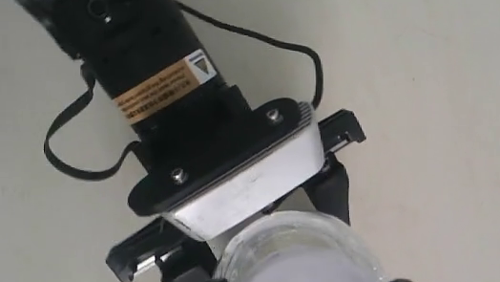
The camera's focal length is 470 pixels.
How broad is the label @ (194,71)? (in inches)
0.6in
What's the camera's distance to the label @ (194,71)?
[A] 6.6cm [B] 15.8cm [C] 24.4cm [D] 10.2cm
[C]
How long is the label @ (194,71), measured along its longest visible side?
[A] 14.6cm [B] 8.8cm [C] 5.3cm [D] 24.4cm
[C]
